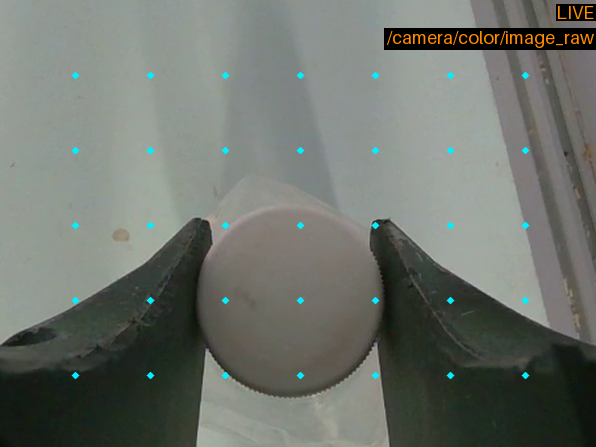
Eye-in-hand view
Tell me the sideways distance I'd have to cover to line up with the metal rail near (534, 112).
right by 174 millimeters

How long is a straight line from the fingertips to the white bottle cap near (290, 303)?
approximately 35 millimeters

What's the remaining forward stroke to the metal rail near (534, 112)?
approximately 207 millimeters

